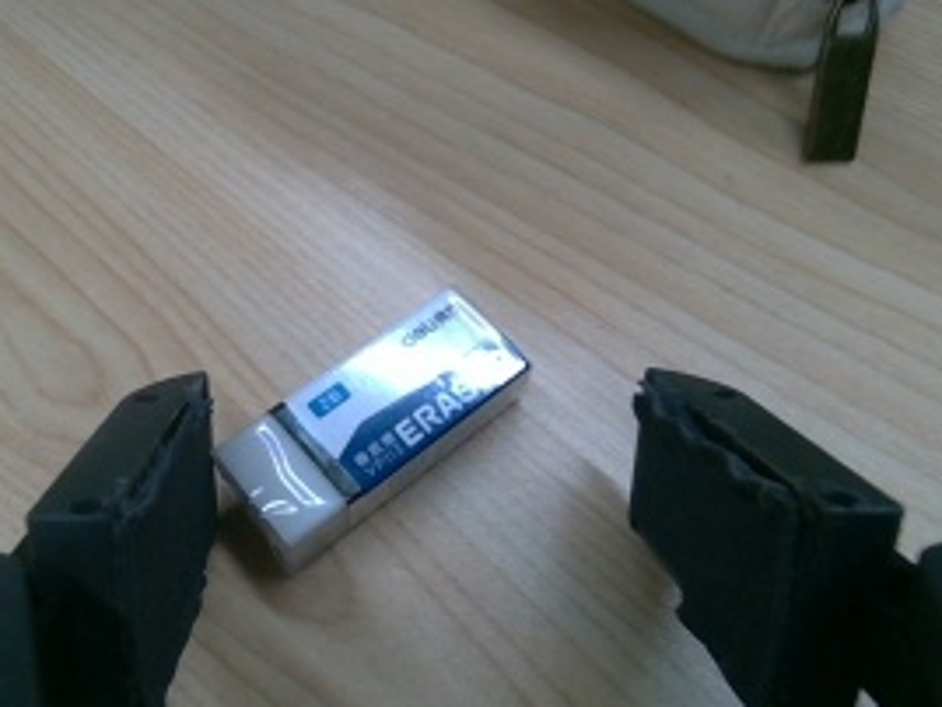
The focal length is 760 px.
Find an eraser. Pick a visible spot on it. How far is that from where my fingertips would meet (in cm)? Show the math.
Where the fingertips would meet: at (423, 414), depth ≈ 11.2 cm
Eraser: at (330, 453), depth ≈ 8.9 cm
Ahead = object depth - fingertip depth = 8.9 - 11.2 = -2.3 cm
Right of the fingertips ≈ -1.3 cm
Down from the fingertips ≈ 0.3 cm
Distance = sqrt(ahead^2 + right^2 + down^2) = sqrt((-2.3)^2 + (-1.3)^2 + 0.3^2) = 2.7 cm
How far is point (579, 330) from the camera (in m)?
0.123
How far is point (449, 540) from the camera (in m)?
0.106
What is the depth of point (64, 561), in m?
0.061
